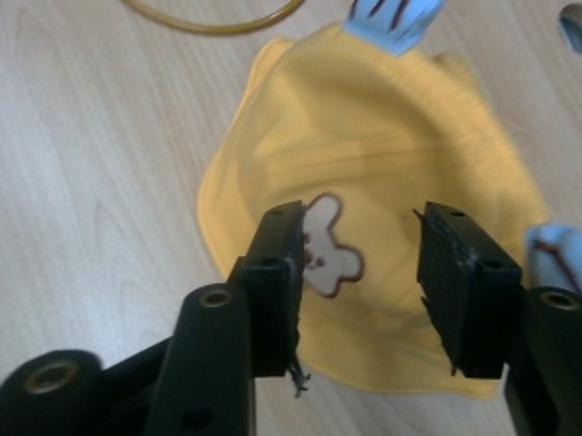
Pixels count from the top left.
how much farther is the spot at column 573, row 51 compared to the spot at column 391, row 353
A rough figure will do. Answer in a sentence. The spot at column 573, row 51 is farther from the camera than the spot at column 391, row 353 by 8 cm.
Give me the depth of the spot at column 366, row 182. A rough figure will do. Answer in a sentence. Along the camera's viewing axis, the spot at column 366, row 182 is 16 cm out.
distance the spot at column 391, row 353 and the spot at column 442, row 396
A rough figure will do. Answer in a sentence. In the real scene, the spot at column 391, row 353 and the spot at column 442, row 396 are separated by 5 cm, point to point.
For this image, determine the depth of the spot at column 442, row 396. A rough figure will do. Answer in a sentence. The camera is separated from the spot at column 442, row 396 by 24 cm.
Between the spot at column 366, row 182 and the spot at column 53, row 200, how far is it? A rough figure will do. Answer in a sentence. The 3D distance between the spot at column 53, row 200 and the spot at column 366, row 182 comes to 18 cm.
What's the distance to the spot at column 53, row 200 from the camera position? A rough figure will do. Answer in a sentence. The depth at the spot at column 53, row 200 is 23 cm.
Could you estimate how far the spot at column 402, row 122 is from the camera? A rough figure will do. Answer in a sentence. Looking through the camera, the spot at column 402, row 122 is about 15 cm away.
